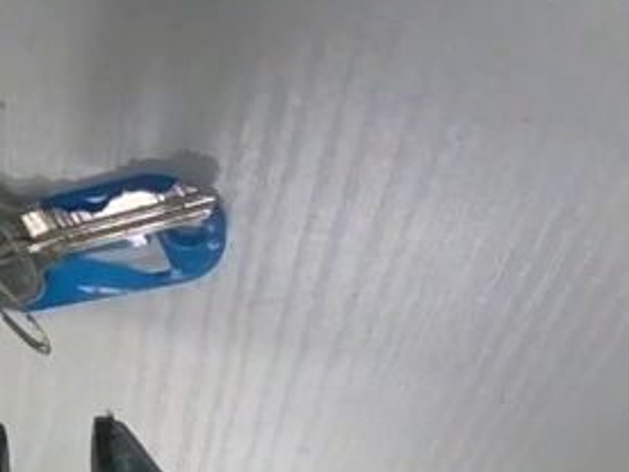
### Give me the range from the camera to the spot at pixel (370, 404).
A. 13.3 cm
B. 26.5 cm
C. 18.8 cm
C. 18.8 cm

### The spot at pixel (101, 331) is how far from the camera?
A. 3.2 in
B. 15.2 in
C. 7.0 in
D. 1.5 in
C. 7.0 in

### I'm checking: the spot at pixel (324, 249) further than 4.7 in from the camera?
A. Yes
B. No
A. Yes

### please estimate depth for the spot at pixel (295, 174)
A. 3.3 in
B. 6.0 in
B. 6.0 in

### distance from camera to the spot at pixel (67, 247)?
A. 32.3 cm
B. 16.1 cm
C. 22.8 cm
B. 16.1 cm

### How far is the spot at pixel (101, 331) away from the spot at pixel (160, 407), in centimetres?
2.3 cm

